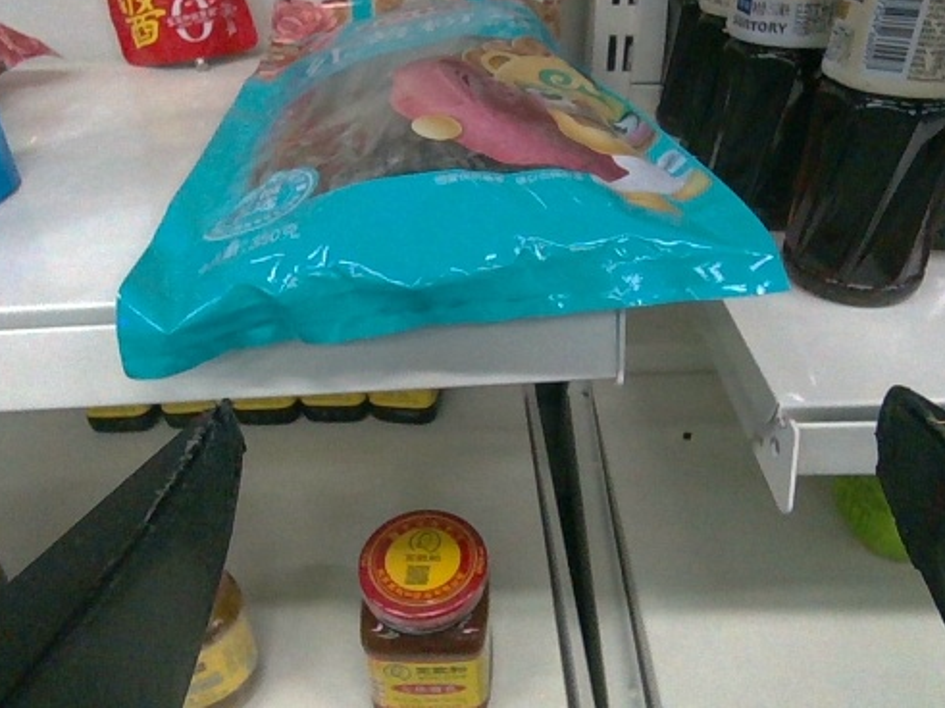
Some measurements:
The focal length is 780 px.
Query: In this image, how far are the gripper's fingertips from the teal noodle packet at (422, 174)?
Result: ~6.7 inches.
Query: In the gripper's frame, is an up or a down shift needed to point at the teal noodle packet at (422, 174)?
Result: Down.
